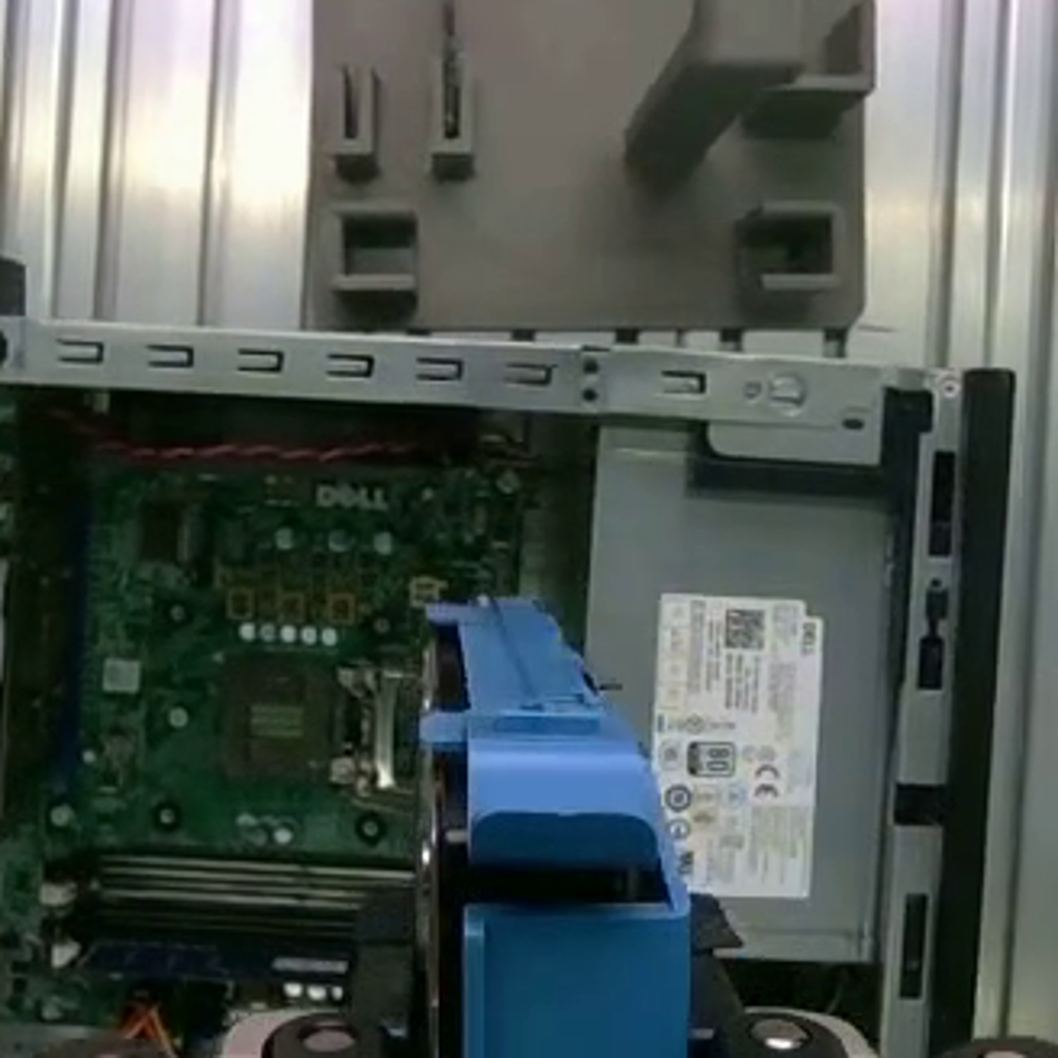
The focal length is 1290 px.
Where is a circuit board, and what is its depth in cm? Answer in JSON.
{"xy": [137, 685], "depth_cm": 47.0}
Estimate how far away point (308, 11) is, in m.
0.489
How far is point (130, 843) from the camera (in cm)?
47.0
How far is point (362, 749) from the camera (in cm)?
46.8
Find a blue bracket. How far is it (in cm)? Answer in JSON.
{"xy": [572, 898], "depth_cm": 12.2}
